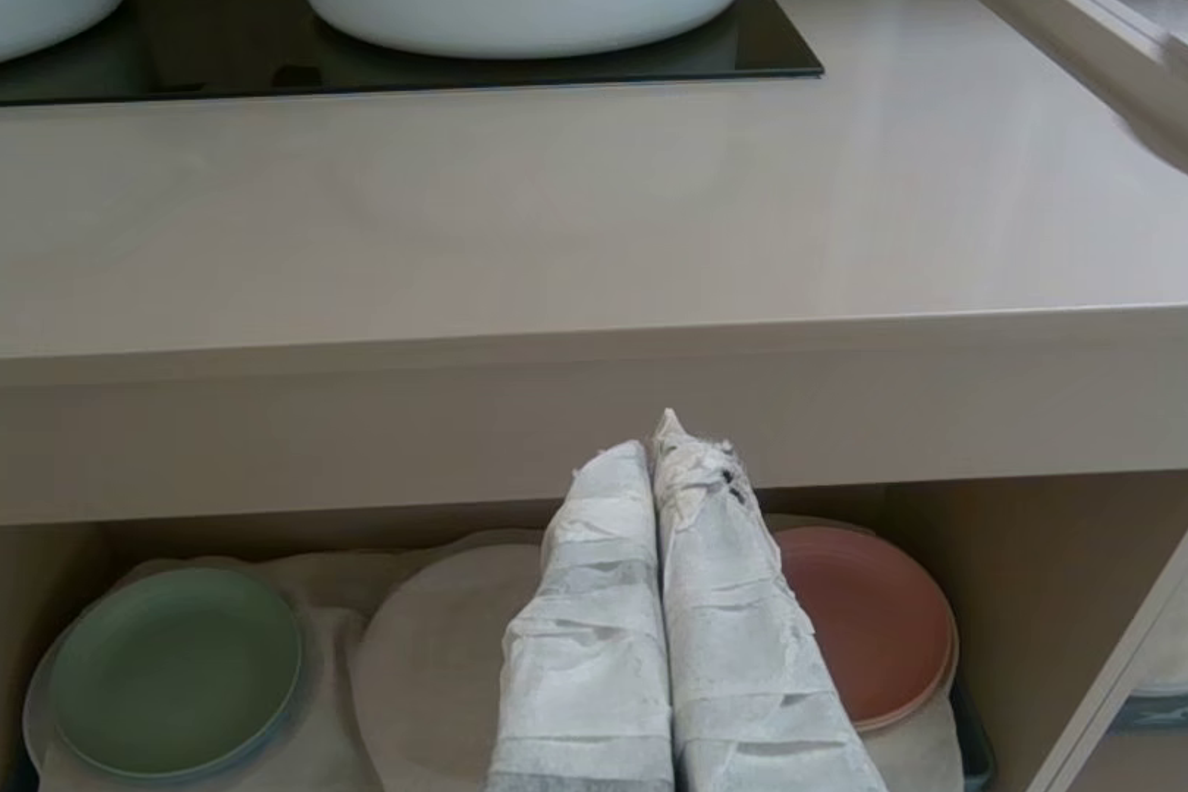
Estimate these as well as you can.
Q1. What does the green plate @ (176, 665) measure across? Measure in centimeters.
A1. 19.4 cm

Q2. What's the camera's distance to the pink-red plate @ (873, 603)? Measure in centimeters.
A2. 75.0 cm

